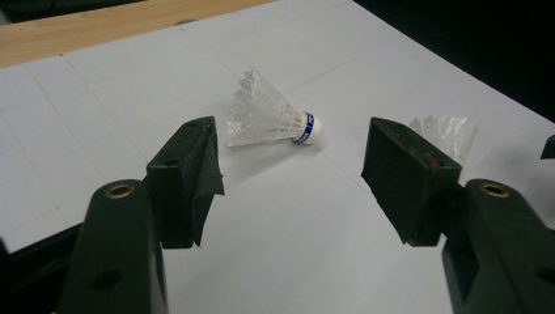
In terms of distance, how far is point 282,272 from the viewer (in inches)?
7.11

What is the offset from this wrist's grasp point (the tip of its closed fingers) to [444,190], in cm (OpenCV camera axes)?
(4.1, 1.4, -3.0)

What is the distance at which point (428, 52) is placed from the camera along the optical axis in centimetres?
40.2

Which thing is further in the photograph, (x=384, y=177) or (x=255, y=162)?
(x=255, y=162)

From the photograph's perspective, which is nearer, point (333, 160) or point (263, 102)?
point (263, 102)

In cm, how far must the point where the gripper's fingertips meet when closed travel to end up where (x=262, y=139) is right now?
12.0

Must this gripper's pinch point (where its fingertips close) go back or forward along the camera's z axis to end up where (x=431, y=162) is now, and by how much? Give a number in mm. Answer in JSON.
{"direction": "back", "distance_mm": 30}

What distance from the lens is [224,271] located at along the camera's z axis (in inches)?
6.88

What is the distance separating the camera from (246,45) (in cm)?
32.8

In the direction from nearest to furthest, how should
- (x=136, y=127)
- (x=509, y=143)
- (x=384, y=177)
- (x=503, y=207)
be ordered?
(x=503, y=207), (x=384, y=177), (x=136, y=127), (x=509, y=143)

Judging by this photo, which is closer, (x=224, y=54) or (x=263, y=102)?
(x=263, y=102)

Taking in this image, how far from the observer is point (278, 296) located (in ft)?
0.563

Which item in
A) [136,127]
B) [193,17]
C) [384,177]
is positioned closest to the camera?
[384,177]

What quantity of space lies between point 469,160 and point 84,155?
339 millimetres

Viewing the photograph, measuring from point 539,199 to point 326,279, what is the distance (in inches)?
9.11

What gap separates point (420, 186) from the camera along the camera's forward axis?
79 millimetres

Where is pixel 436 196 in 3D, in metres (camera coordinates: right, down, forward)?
(0.044, 0.011, 0.078)

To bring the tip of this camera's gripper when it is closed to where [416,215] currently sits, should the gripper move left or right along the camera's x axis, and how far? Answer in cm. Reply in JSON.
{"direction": "right", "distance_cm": 3.5}

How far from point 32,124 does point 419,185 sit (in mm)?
262

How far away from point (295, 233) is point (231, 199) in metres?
0.052

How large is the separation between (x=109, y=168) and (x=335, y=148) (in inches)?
7.15

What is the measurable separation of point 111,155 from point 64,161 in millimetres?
30

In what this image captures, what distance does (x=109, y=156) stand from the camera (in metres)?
0.208

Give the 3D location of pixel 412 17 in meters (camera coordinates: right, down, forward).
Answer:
(0.216, -0.224, 0.451)

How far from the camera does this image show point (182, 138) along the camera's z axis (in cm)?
9.1

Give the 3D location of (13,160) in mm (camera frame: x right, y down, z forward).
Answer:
(-180, 2, 192)

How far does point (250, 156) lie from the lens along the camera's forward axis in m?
0.233
